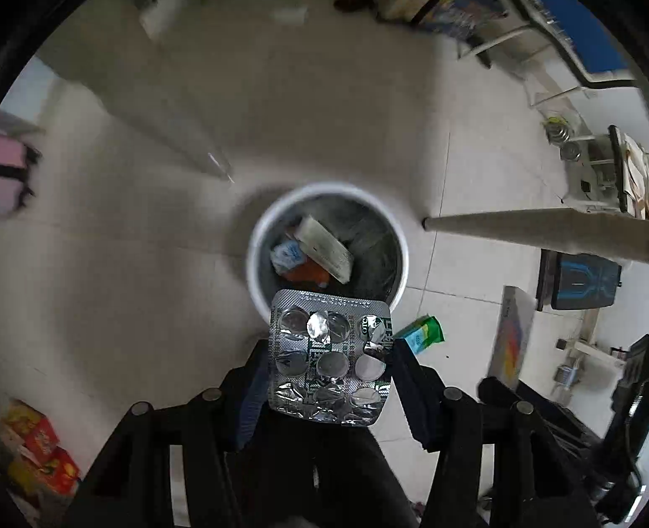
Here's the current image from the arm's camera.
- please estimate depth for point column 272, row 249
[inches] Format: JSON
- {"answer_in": 20.3}
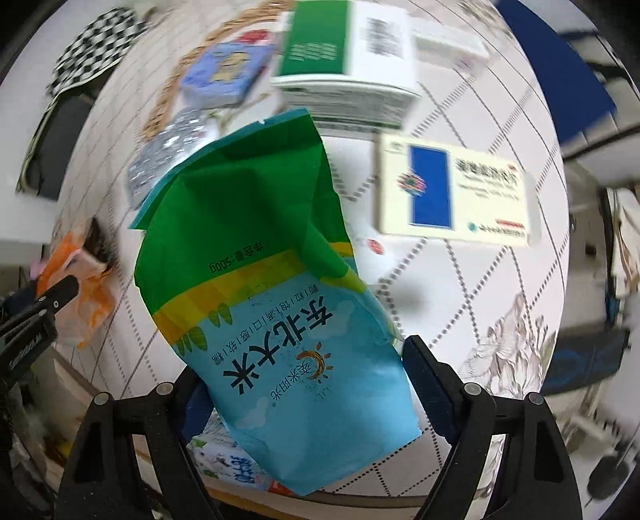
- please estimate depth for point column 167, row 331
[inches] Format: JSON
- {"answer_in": 3.0}
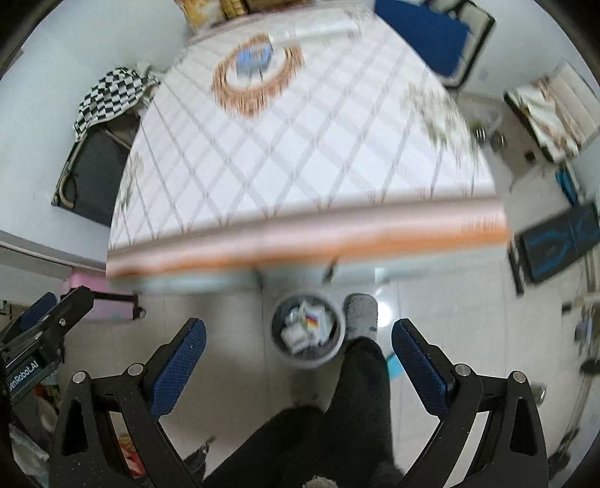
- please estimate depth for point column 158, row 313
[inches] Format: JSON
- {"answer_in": 42.5}
